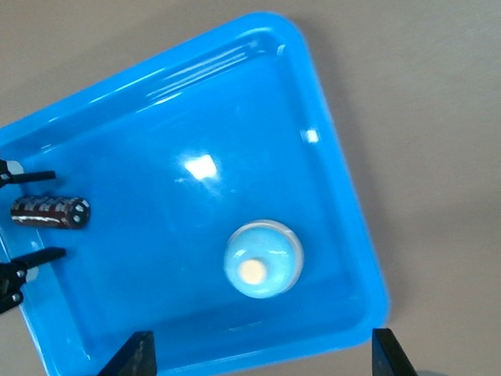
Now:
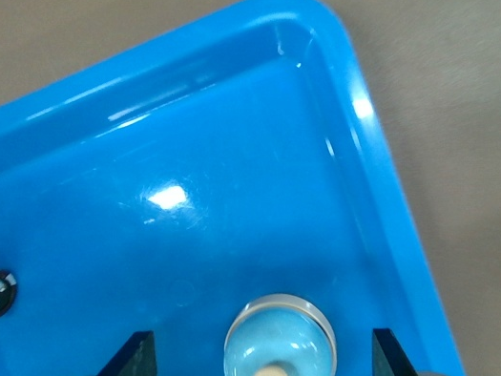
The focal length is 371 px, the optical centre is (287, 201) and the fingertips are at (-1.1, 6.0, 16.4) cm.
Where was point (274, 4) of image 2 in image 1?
[255, 21]
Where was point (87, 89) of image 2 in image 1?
[132, 80]
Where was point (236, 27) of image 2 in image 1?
[230, 37]
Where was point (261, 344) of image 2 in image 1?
[247, 247]
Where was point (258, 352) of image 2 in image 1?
[244, 252]
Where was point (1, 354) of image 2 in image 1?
[81, 255]
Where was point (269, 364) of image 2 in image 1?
[251, 258]
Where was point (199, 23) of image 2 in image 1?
[207, 35]
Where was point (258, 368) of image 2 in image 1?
[243, 261]
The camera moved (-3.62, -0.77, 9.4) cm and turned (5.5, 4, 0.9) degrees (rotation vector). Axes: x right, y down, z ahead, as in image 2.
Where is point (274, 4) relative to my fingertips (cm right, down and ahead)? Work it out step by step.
Match in image 1: (255, 21)
Lens distortion: small
With the camera's turn undone = (255, 21) rotated by (-5.5, -4, -0.9) degrees = (228, 63)
Shift in y = 63 − 4 = 59 px
Pixels from centre = 63 − 201 = -138 px
Depth = (focal length × move down − pixels from centre × move ahead) / shift = (371 × (-0.77) − (-138) × 9.4) / 59 = (-285.67 − (-1297.2)) / 59 = 1011.53 / 59 = 17.1 cm
Right of the camera = (x − centre x) × depth / focal length = (274 − 287) × 17.1 / 371 = -0.6 cm
Down from the camera = (y − centre y) × depth / focal length = (4 − 201) × 17.1 / 371 = -9.1 cm
From the fingertips = (right, down, depth) − fingertips = (-0.6, -9.1, 17.1) − (-1.1, 6.0, 16.4) = (0.5, -15.1, 0.7) cm
Between the fingers? no
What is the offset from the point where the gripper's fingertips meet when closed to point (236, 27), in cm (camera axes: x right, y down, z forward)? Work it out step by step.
Match in image 1: (230, 37)
Lens distortion: small
With the camera's turn undone = (230, 37) rotated by (-5.5, -4, -0.9) degrees = (203, 77)
Shift in y = 77 − 27 = 50 px
Pixels from centre = 77 − 201 = -124 px
Depth = (focal length × move down − pixels from centre × move ahead) / shift = (371 × (-0.77) − (-124) × 9.4) / 50 = (-285.67 − (-1165.6)) / 50 = 879.93 / 50 = 17.6 cm
Right of the camera = (x − centre x) × depth / focal length = (236 − 287) × 17.6 / 371 = -2.4 cm
Down from the camera = (y − centre y) × depth / focal length = (27 − 201) × 17.6 / 371 = -8.3 cm
From the fingertips = (right, down, depth) − fingertips = (-2.4, -8.3, 17.6) − (-1.1, 6.0, 16.4) = (-1.3, -14.3, 1.2) cm
Between the fingers? no
